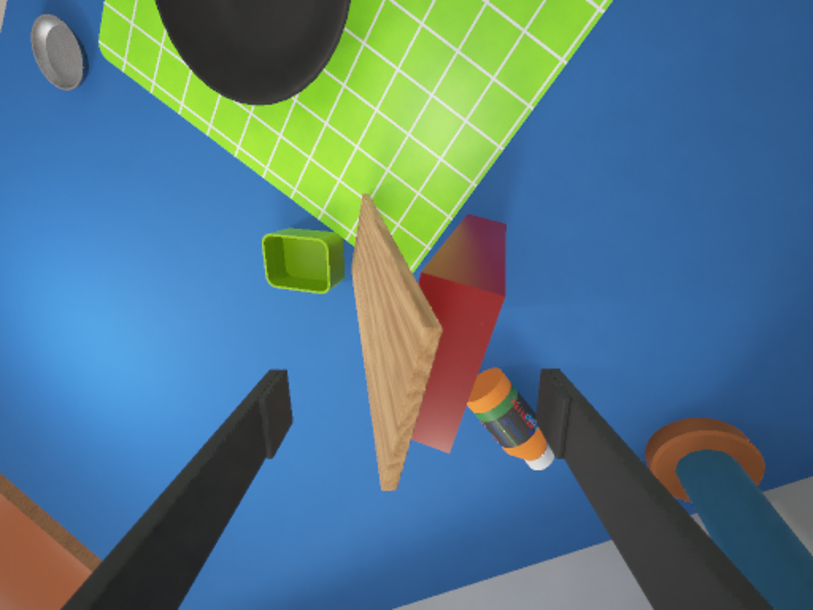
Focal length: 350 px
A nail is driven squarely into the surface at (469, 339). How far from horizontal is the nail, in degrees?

Roughly 90°.

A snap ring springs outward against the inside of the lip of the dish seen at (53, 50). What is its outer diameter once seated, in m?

Roughly 0.062 metres.

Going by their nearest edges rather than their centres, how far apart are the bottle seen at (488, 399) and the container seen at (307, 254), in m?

Roughly 0.175 metres.

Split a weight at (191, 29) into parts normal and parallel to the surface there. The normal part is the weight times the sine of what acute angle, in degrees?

Roughly 41°.

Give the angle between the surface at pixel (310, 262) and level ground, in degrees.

Roughly 0°.

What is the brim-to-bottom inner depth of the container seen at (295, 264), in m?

Roughly 0.033 metres.

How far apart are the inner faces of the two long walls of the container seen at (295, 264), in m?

Roughly 0.052 metres.

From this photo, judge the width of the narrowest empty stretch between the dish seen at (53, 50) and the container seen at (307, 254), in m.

Roughly 0.258 metres.

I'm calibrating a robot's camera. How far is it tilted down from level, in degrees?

Roughly 64°.

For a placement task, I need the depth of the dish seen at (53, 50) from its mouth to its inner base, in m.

Roughly 0.008 metres.

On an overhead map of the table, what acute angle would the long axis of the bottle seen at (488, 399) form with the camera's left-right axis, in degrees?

Roughly 50°.

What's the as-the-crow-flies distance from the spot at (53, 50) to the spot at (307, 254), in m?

Roughly 0.344 metres.

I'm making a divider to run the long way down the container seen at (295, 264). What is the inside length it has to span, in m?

Roughly 0.068 metres.

